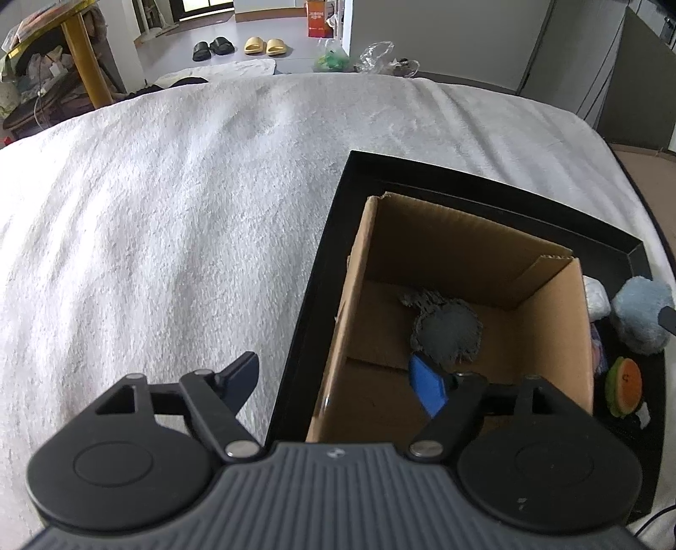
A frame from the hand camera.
Which is nearer to the camera, would you say: the white blanket at (170, 221) or the black tray at (317, 271)? -> The black tray
Answer this for the image: pixel (388, 42) closer to the camera than the cardboard box at (545, 321)? -> No
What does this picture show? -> A dark gripper reaches over a cardboard box holding a fuzzy grey item, set in a black tray on a white cloth-covered surface, with a few soft-looking items beside the box and footwear on the floor in the background.
Please report the distance between the lens and pixel (516, 162). -> 34.4 centimetres
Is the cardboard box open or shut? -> The cardboard box is open.
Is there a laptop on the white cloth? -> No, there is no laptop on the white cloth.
